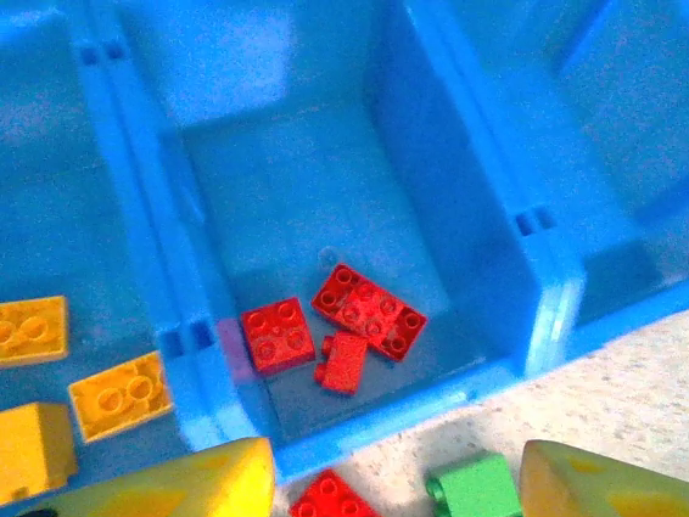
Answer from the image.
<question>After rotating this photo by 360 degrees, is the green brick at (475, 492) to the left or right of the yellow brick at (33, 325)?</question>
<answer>right</answer>
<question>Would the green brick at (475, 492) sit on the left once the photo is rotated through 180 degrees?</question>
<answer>yes</answer>
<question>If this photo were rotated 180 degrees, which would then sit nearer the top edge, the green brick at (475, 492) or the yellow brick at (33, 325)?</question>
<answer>the green brick</answer>
